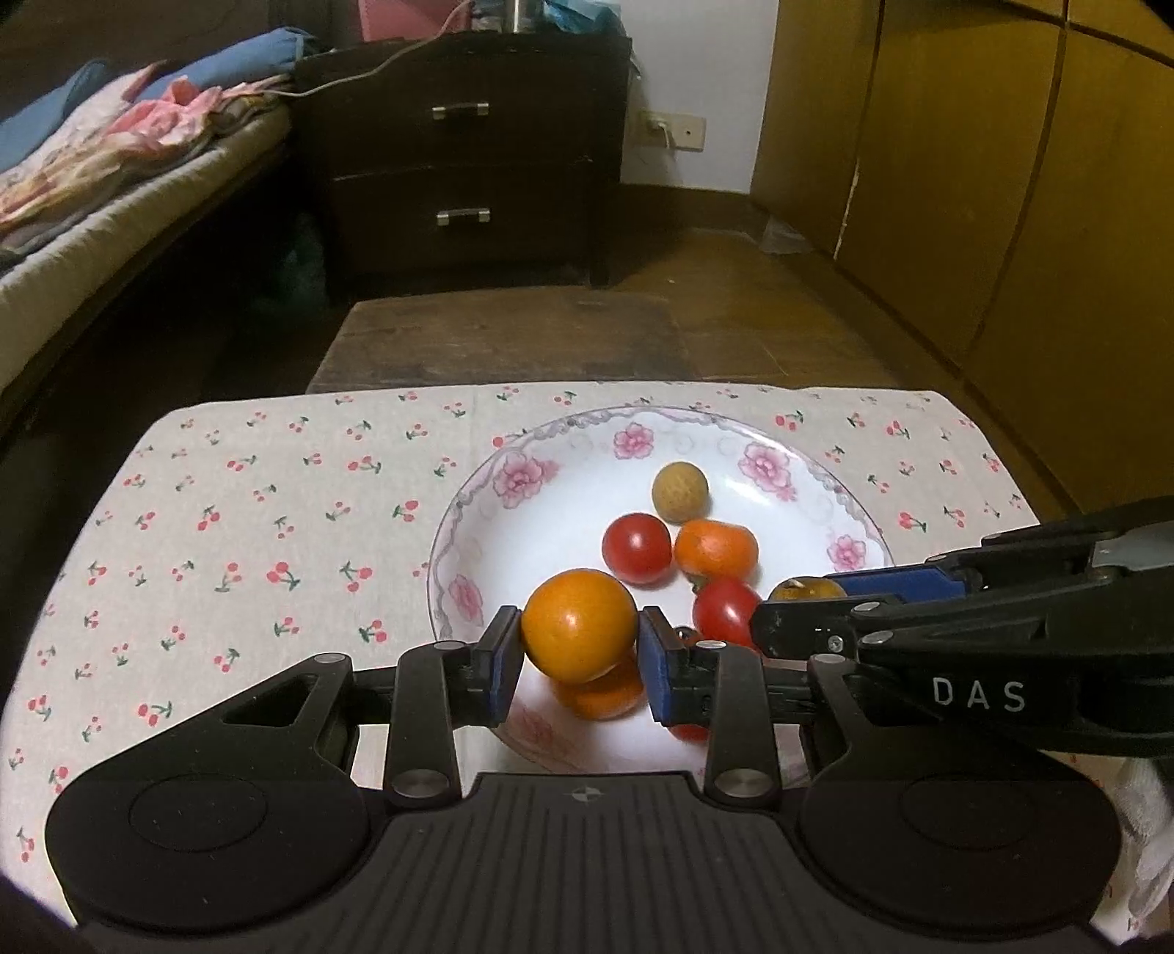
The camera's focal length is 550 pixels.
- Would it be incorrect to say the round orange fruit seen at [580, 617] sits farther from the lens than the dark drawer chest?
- yes
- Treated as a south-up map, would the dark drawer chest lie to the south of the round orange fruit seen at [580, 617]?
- yes
